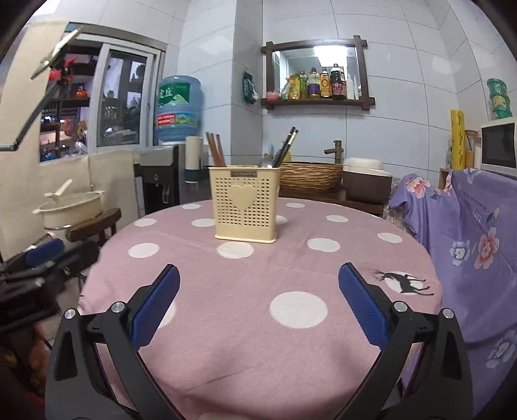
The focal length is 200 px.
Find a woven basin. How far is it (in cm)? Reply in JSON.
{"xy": [302, 177], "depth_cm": 89.4}
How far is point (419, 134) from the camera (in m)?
0.888
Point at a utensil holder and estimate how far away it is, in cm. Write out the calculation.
Location: (245, 193)
Edge pixels: (241, 240), (244, 166)
Size in the image = sqrt((244 - 241)**2 + (240 - 166)**2) = 74 px
True size ~ 15.5 cm
Depth = focal length * true size / size in the image = 200 * 15.5 / 74 = 41.9 cm
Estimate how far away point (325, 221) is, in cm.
54.5
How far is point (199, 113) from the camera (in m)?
1.055
